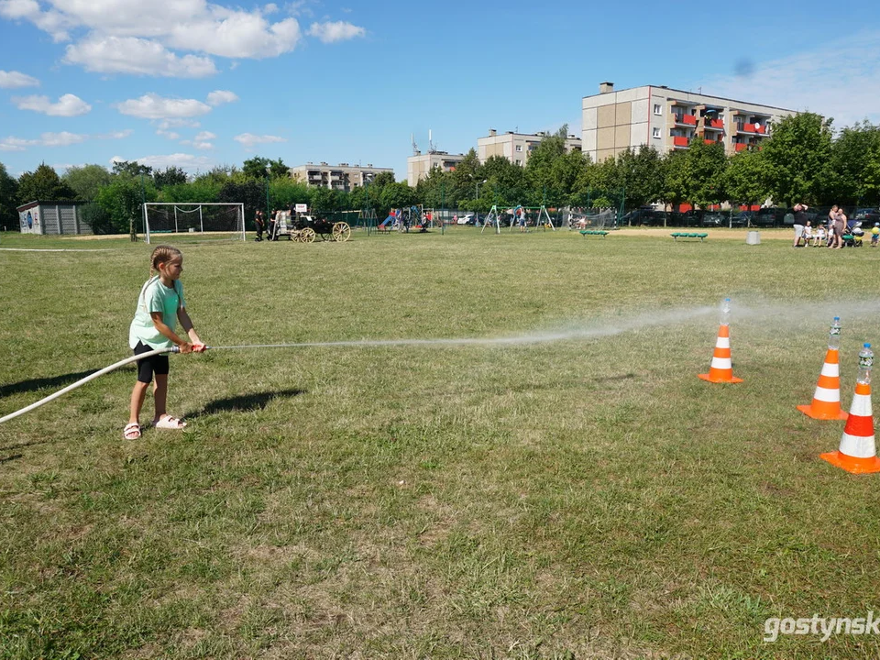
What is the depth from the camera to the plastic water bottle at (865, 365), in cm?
455.9
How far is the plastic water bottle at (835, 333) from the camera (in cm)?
541.4
